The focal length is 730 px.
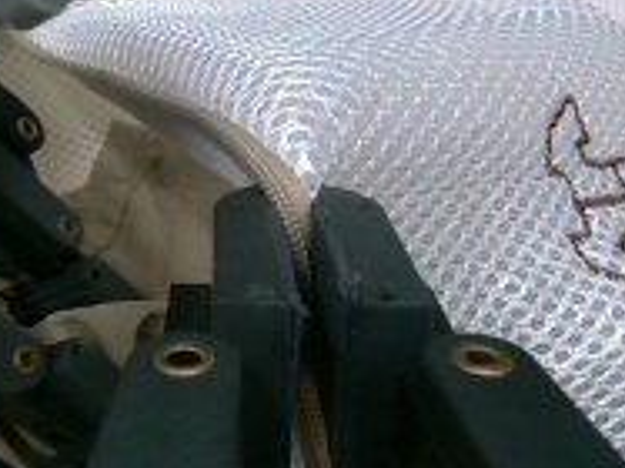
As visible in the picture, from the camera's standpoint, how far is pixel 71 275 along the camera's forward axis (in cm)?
14.6

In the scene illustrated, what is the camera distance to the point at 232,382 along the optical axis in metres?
0.087

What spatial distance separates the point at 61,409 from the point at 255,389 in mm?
58

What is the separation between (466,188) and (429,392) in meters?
0.103

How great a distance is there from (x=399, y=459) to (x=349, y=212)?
0.138 ft

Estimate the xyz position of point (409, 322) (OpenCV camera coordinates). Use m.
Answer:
(0.012, 0.012, 0.099)

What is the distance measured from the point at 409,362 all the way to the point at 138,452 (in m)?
0.040

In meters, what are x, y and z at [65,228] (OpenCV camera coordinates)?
(-0.051, -0.001, 0.145)

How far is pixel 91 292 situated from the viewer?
0.147 metres

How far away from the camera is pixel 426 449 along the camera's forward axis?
95mm

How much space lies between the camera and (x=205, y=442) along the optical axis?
7.7 cm

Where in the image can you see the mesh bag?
(459,65)

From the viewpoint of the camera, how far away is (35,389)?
13.2cm

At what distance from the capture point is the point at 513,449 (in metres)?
0.078

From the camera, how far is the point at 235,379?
8.7 cm
